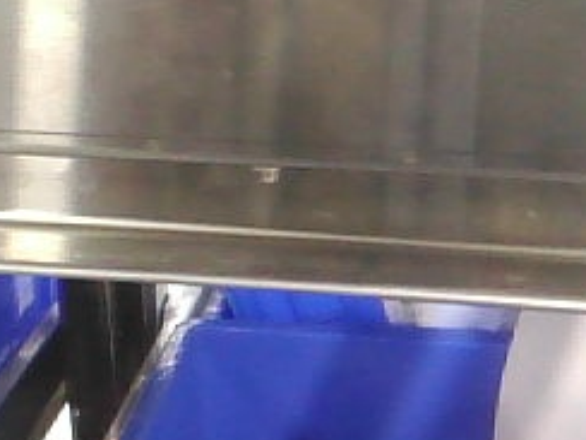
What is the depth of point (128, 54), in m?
0.267
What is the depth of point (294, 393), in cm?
89.1
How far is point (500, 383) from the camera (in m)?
0.855
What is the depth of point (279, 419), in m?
0.901
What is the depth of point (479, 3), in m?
0.250
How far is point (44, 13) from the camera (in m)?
0.265
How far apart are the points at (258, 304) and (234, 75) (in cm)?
69.1
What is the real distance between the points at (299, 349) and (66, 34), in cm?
65.0
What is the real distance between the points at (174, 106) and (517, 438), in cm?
66.1
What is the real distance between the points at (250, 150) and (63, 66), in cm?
4.7
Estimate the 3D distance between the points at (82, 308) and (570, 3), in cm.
109.3
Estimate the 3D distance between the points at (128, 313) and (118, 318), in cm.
2.3
